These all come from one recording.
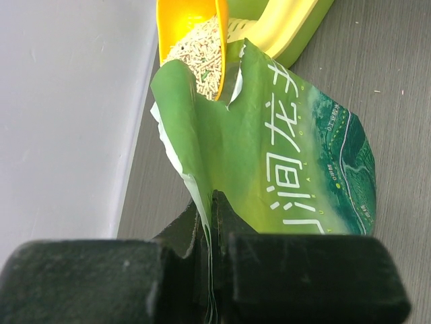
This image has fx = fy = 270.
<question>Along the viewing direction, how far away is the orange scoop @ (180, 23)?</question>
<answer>The orange scoop @ (180, 23) sits 21.9 centimetres from the camera.</answer>
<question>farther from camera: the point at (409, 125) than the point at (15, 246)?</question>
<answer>No</answer>
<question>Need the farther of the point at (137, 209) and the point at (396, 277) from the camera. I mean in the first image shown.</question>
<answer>Comparing the point at (137, 209) with the point at (396, 277), the object at greater depth is the point at (137, 209).</answer>
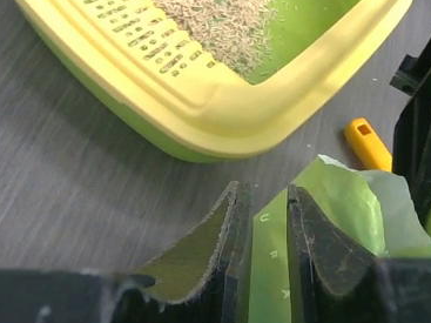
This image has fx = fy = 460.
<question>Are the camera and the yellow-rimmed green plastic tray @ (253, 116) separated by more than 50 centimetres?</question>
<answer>No</answer>
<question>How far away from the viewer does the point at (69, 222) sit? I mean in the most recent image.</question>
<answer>The point at (69, 222) has a depth from the camera of 34.7 centimetres.</answer>
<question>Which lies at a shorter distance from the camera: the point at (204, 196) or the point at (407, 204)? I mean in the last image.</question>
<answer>Depth-wise, of the point at (204, 196) and the point at (407, 204), the nearer is the point at (407, 204).</answer>
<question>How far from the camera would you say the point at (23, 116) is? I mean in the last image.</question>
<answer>The z-distance from the camera to the point at (23, 116) is 36.4 centimetres.</answer>
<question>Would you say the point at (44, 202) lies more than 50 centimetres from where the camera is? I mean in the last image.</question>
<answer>No</answer>
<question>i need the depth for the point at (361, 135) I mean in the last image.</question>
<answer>The depth of the point at (361, 135) is 43.6 centimetres.</answer>
